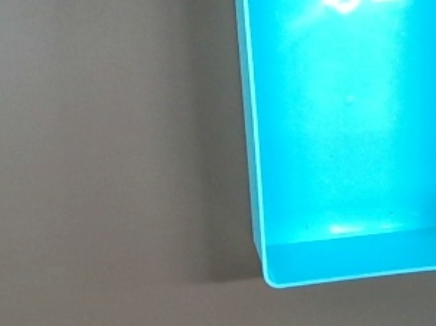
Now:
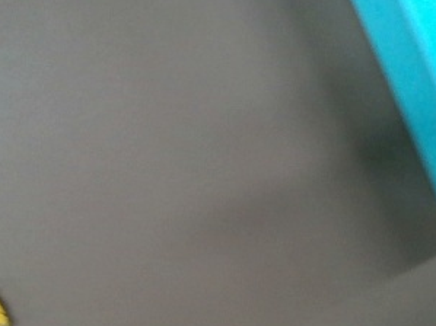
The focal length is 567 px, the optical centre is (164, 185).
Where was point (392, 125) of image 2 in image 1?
[235, 164]
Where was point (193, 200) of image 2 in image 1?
[57, 156]
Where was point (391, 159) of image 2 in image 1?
[224, 189]
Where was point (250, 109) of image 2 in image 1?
[128, 105]
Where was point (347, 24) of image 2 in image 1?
[229, 70]
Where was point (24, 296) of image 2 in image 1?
out of view
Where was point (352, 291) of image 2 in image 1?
[155, 281]
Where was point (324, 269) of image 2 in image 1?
[139, 255]
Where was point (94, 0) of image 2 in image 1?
out of view
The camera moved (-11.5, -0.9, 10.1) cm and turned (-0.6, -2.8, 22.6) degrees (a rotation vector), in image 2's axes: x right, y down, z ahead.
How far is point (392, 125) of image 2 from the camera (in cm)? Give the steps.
Same point in image 1: (235, 164)
Lens distortion: small
Without the rotation = (235, 164) rotated by (0.6, 2.8, -22.6) degrees = (248, 127)
Disparity in x = 248 - 392 = -144 px
Pixels from centre = 248 - 164 = 84 px
Depth = (focal length · move right - pixels from centre · move ahead) / disparity = (567 · (-11.5) - 84 · 10.1) / (-144) = (-6520.5 - 848.4) / (-144) = -7368.9 / (-144) = 51.2 cm
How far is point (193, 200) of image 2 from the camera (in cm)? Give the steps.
Same point in image 1: (57, 156)
Lens distortion: small
Without the rotation = (57, 156) rotated by (0.6, 2.8, -22.6) degrees = (81, 188)
Disparity in x = 81 - 193 = -112 px
Pixels from centre = 81 - 164 = -83 px
Depth = (focal length · move right - pixels from centre · move ahead) / disparity = (567 · (-11.5) - (-83) · 10.1) / (-112) = (-6520.5 - (-838.3)) / (-112) = -5682.2 / (-112) = 50.7 cm
